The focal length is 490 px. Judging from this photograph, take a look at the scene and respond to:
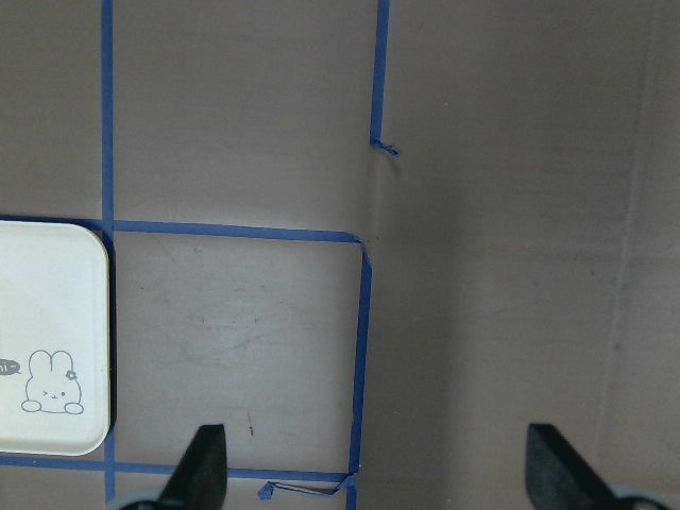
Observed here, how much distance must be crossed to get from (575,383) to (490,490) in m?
0.136

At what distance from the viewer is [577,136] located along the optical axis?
1.458 ft

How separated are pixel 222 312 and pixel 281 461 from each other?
0.522 ft

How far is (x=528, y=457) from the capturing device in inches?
5.68

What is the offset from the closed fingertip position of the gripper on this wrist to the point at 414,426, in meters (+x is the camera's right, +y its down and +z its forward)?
(0.058, 0.108, 0.321)

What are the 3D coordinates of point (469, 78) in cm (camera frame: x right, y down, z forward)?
(11.2, -15.9, 43.6)

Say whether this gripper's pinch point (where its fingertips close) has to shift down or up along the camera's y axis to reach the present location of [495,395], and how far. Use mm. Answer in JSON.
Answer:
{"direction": "down", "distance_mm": 77}

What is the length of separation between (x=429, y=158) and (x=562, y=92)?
0.131 m

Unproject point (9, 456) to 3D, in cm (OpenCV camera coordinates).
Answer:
(-32.8, 19.6, 48.1)

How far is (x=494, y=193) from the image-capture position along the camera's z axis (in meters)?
0.451

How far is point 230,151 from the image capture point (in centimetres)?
44.4

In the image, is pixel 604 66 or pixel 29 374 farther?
pixel 29 374

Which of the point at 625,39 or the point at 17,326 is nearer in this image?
the point at 625,39

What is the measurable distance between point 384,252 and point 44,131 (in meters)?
0.325

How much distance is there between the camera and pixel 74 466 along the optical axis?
19.05 inches

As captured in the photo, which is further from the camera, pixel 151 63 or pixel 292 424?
pixel 292 424

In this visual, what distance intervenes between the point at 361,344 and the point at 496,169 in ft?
0.672

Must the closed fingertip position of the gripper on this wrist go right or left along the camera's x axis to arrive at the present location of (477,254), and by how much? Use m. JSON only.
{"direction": "right", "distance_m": 0.113}

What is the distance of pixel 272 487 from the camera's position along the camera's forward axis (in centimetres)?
48.8

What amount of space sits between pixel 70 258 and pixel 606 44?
52.0 cm

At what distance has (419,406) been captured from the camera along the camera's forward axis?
0.478 meters

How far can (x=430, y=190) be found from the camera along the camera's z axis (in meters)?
0.450

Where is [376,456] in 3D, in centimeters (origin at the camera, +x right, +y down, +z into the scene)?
(3.3, 19.6, 48.5)

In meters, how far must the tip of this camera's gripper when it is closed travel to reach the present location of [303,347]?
0.315

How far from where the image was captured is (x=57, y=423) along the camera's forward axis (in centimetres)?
47.6
